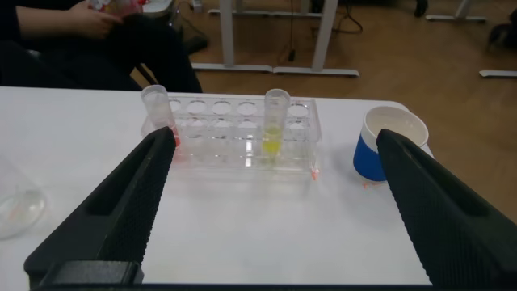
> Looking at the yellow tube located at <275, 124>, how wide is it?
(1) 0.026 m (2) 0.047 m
1
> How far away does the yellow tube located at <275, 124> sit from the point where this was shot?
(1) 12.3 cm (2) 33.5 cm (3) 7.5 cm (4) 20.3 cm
2
